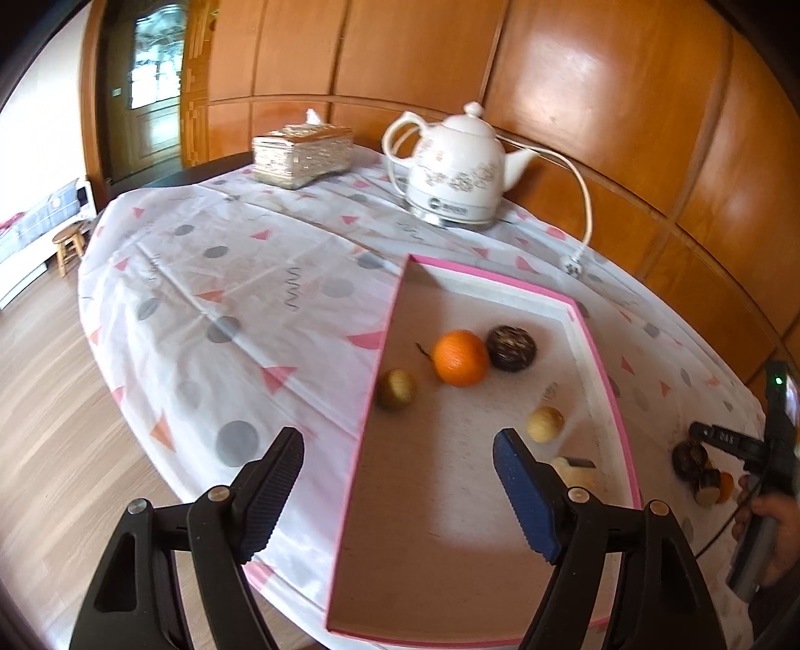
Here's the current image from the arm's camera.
Estimate the width of the orange near (459, 355): is it above 0.026 metres? Format: JSON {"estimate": true}
In the frame, which way do you look from the pink-rimmed shallow tray near (437, 565) to find the orange near (459, 355): down or up? Format: JSON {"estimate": "up"}
The orange near (459, 355) stays put; to reach it, must the pink-rimmed shallow tray near (437, 565) move farther from the camera or closer to it? Format: JSON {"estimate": "farther"}
